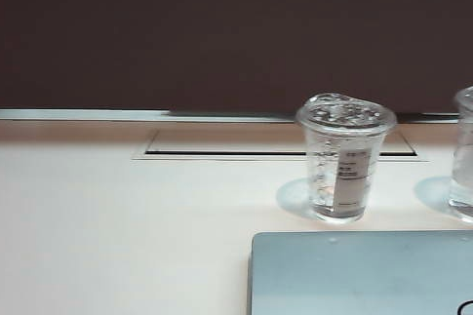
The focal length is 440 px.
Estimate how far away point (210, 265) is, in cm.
39.0
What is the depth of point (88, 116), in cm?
72.2
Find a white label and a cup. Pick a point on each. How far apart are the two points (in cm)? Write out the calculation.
White label: at (351, 180), depth ≈ 42.3 cm
Cup: at (344, 127), depth ≈ 40.2 cm
Gap across the image ≈ 4.9 cm
Depth gap = 42.3 − 40.2 = 2.1 cm
Straight-line distance = √(gap across the image² + depth gap²) = √(4.9² + 2.1²) = 5.3 cm
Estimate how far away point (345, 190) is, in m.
0.429
